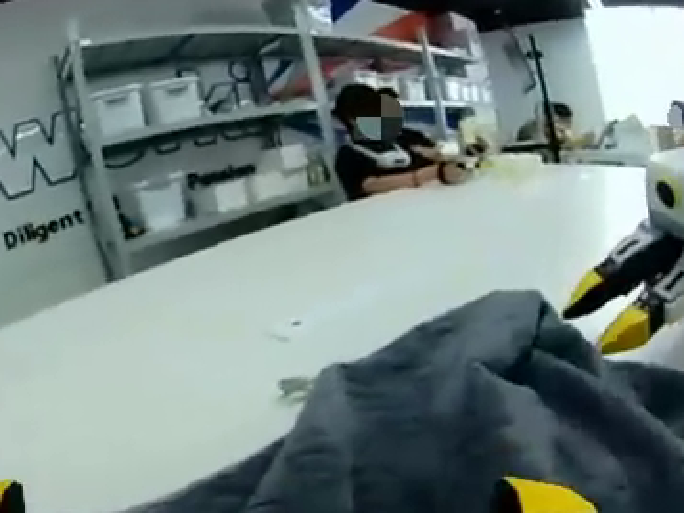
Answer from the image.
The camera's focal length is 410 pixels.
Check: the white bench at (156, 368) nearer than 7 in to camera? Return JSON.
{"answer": false}
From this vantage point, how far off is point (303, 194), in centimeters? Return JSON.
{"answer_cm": 248.2}
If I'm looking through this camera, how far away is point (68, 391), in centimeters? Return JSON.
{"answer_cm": 34.9}
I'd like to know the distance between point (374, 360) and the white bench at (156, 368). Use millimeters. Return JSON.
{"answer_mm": 235}
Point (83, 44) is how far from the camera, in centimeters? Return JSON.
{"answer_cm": 153.5}
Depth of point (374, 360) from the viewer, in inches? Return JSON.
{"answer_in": 12.2}
